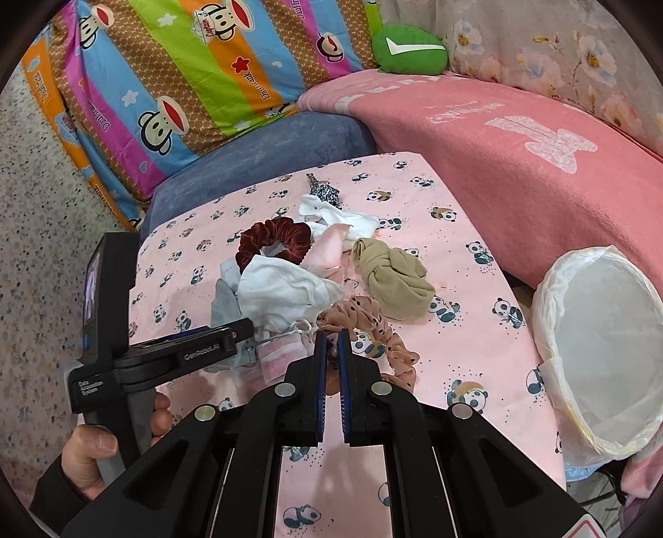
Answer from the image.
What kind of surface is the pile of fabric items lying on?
They are on a pink surface printed with little pandas.

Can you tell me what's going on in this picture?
A hand holds a device beside a black gripper that is reaching toward a pile of scrunchies and small cloth items on a panda-print surface, with colorful bedding and a lined bin around it.

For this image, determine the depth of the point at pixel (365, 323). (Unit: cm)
About 15.3 centimeters from the camera.

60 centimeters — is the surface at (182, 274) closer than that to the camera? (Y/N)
Y

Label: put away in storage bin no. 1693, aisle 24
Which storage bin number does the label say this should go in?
Bin no. 1693

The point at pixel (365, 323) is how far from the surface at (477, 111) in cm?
Roughly 57.7 centimeters in a straight line.

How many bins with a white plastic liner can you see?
Just one.

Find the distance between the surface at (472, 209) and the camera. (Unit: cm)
I'd estimate 44.7 centimeters.

